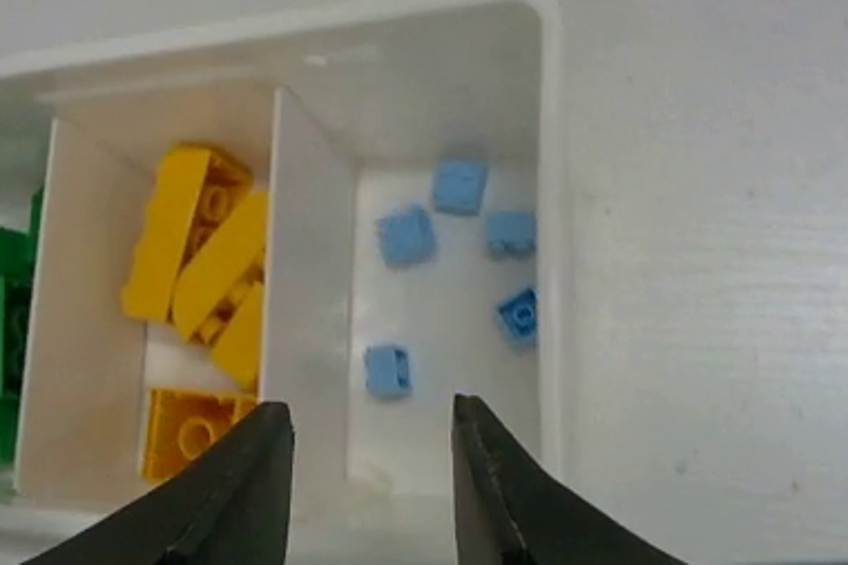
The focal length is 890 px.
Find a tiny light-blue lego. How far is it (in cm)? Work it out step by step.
Pixel: (402, 235)
Edges: (400, 209), (412, 265)
Size in the image = √((412 - 400)² + (265 - 209)²) = 57 px
Actual size ≈ 2.0 cm
Depth = focal length · actual size / size in the image = 890 · 2.0 / 57 = 31.2 cm
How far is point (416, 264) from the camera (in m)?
0.31
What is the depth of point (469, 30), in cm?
23.2
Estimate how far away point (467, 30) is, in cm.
23.2
